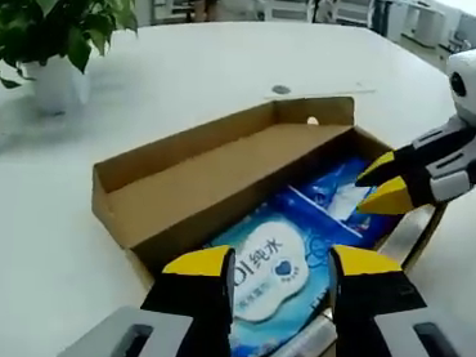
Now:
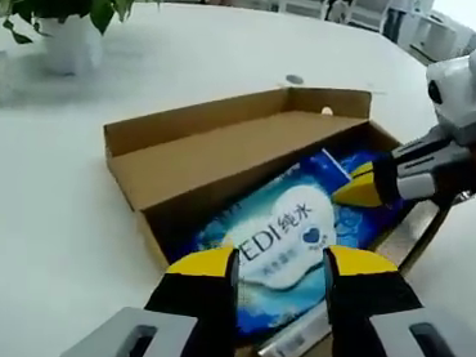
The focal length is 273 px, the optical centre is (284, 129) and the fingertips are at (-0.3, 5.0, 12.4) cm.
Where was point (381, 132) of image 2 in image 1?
[367, 137]
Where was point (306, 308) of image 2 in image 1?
[288, 337]
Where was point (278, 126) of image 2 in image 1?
[265, 143]
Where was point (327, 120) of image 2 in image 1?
[313, 130]
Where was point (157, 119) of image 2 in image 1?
[145, 151]
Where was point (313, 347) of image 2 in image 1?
out of view
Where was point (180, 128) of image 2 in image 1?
[167, 157]
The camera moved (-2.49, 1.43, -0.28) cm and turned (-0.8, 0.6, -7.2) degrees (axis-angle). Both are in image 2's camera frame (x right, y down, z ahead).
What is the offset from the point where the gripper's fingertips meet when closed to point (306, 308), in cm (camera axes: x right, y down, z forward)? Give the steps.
Same point in image 1: (288, 337)
Lens distortion: too large to triangulate
Depth ≈ 19.2 cm
Right of the camera ≈ 1.9 cm
Down from the camera ≈ 15.0 cm
From the fingertips = (right, down, depth) - fingertips = (1.9, 15.0, 19.2) - (-0.3, 5.0, 12.4) = (2.2, 10.0, 6.8) cm
Would closing now pinch that exact spot? no
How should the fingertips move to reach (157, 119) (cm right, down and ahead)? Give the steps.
Same point in image 1: (145, 151)
Lens distortion: too large to triangulate
Depth ≈ 30.9 cm
Right of the camera ≈ -15.6 cm
Down from the camera ≈ -1.2 cm
From the fingertips = (right, down, depth) - fingertips = (-15.6, -1.2, 30.9) - (-0.3, 5.0, 12.4) = (-15.3, -6.2, 18.5) cm
Would closing now pinch that exact spot? no
